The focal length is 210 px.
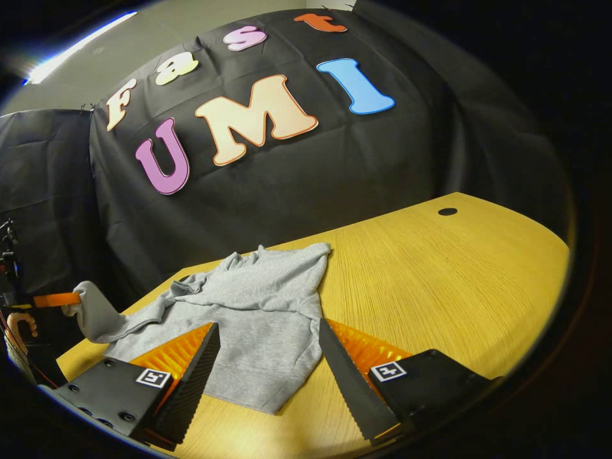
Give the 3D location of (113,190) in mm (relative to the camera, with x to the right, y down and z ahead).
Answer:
(-934, -237, 657)

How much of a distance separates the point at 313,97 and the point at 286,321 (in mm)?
710

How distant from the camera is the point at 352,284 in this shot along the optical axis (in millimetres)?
319

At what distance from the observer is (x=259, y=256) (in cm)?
59.3

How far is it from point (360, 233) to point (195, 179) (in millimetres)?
589

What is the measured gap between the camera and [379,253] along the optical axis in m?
0.389

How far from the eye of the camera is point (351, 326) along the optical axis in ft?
0.725

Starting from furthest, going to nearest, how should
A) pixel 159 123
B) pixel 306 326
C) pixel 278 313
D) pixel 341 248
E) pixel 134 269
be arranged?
pixel 134 269 > pixel 159 123 > pixel 341 248 > pixel 278 313 > pixel 306 326

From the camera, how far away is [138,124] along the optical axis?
55.0cm

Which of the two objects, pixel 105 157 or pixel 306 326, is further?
pixel 105 157

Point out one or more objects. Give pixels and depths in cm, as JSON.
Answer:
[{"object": "yellow wooden counter", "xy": [432, 274], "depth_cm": 25.9}, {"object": "black cloth wall", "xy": [336, 159], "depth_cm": 60.6}]

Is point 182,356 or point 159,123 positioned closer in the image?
point 182,356

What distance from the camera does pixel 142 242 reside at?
74.1cm

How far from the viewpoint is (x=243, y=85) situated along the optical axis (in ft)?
1.759

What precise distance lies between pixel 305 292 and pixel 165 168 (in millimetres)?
734

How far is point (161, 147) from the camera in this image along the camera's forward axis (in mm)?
595

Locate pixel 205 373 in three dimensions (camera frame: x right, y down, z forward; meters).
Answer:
(-0.052, 0.094, 0.079)

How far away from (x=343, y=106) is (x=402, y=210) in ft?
1.407
